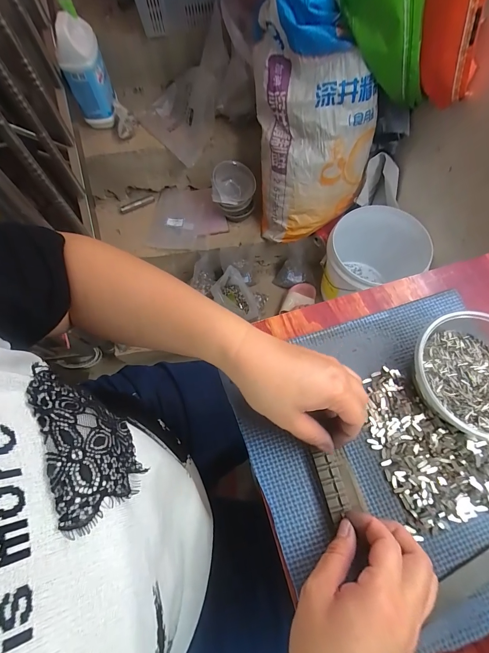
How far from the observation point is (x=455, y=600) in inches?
9.58

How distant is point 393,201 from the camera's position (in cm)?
96.5

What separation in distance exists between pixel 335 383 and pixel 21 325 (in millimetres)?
225

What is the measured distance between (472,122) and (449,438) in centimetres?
71.9

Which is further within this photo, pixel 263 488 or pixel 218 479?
pixel 218 479

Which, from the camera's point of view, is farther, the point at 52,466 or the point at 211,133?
the point at 211,133

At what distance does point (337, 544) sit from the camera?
0.773 ft

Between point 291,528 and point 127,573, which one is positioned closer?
point 127,573

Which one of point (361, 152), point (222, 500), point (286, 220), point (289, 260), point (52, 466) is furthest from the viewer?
point (289, 260)

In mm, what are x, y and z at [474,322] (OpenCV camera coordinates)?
(243, -4, 320)

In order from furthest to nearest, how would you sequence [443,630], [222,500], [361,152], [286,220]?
[286,220] → [361,152] → [222,500] → [443,630]

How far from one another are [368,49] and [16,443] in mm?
850

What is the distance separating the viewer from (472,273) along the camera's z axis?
0.366 meters

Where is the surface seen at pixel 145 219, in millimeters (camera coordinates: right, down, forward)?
(-344, -370, 1056)

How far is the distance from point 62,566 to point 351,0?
2.798 feet

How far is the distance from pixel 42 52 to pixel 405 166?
1.045 m

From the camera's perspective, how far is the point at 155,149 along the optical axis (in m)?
0.922

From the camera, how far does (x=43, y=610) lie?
14.2 centimetres

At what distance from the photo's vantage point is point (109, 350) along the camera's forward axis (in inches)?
44.23

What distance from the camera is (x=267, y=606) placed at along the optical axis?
364 millimetres

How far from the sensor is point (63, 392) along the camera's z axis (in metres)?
0.207

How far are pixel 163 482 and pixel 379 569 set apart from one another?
18.2 centimetres

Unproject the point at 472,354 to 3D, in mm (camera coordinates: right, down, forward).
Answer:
(223, 28, 298)
